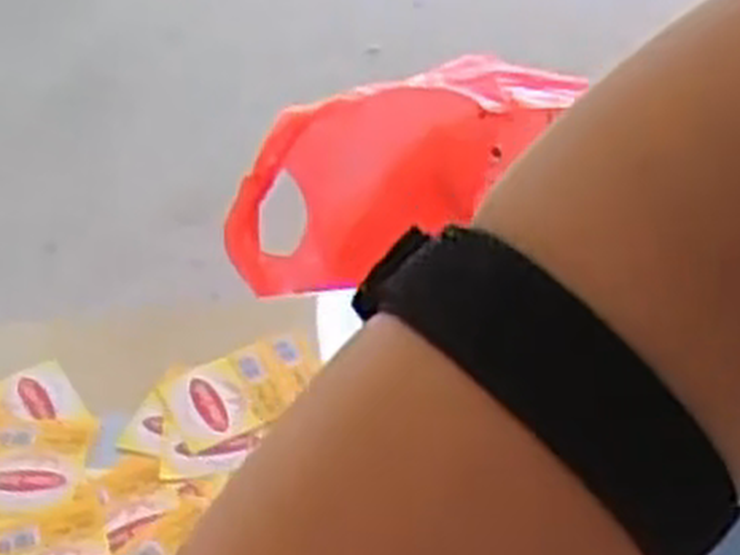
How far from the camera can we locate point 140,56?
1.59m

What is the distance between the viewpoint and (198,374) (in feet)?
1.51

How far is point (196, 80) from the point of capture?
62.91 inches

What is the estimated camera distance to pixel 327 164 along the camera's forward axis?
3.192ft

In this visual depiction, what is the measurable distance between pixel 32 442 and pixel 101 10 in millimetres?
1305

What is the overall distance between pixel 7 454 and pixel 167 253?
2.675ft

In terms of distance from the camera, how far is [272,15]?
5.427 ft

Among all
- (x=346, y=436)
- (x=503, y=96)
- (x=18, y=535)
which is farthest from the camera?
(x=503, y=96)

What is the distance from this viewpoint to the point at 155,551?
404mm

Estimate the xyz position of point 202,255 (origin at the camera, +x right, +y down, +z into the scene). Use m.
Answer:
(-0.164, -0.021, 1.238)

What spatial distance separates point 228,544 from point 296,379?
0.840 ft

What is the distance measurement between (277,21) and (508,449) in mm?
1503

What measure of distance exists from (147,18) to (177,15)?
0.04 meters

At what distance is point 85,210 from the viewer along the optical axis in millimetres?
1310

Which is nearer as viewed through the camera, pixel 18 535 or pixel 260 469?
pixel 260 469

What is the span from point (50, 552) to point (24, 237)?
925 mm

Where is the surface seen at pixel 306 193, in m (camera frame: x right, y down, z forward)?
(-0.049, -0.065, 0.981)

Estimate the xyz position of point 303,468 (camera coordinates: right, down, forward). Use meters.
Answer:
(-0.011, 0.032, 0.206)

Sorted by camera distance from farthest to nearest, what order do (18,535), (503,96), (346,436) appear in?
1. (503,96)
2. (18,535)
3. (346,436)

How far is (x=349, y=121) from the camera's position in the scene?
964 mm

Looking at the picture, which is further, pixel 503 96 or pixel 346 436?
pixel 503 96

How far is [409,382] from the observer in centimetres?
20.5
